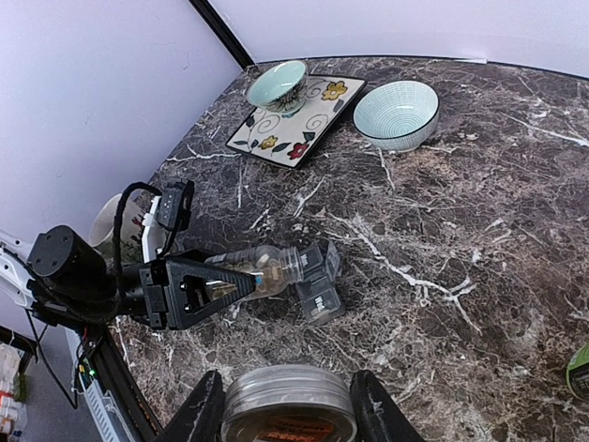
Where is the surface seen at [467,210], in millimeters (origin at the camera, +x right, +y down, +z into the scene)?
(186, -11, 312)

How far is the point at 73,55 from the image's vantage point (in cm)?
54.6

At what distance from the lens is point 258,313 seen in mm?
374

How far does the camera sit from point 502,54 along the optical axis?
0.40m

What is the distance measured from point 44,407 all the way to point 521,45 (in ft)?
3.77

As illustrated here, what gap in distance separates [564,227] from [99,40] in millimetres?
907

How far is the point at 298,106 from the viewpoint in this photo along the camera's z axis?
1.768 feet

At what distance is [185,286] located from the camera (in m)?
0.27

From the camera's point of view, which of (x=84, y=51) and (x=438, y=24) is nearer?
(x=438, y=24)

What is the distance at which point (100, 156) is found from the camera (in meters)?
0.67

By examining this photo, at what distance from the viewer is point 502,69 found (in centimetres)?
38.4

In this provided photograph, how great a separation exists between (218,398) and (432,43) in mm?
602

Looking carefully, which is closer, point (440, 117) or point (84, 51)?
point (440, 117)

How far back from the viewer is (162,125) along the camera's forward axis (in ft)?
2.48

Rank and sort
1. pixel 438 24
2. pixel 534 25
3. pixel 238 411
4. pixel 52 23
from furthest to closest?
1. pixel 52 23
2. pixel 438 24
3. pixel 534 25
4. pixel 238 411

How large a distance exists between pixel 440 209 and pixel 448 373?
175 millimetres

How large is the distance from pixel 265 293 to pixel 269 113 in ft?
1.31

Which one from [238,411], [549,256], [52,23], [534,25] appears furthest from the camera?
[52,23]

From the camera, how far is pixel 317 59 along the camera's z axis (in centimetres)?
64.7

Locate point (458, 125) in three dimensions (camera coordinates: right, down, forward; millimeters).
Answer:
(217, -127, 376)

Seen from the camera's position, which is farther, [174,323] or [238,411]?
[174,323]

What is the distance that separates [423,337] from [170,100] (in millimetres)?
778

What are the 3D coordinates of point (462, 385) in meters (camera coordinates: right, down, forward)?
(0.147, 0.141, 0.227)
